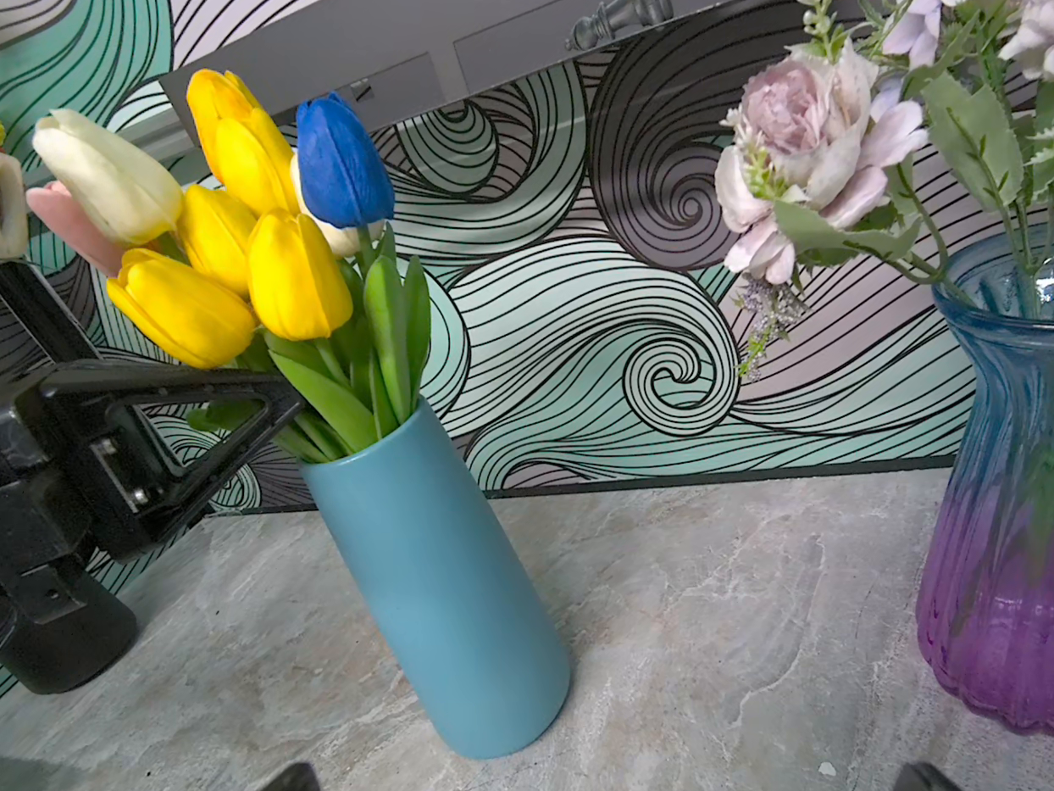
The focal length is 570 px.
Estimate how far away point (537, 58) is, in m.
0.292
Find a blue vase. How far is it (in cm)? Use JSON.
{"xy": [422, 543], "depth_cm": 28.2}
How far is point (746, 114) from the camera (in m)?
0.191
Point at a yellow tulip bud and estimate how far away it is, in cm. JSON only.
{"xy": [219, 220], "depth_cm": 21.7}
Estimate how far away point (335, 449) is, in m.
0.269
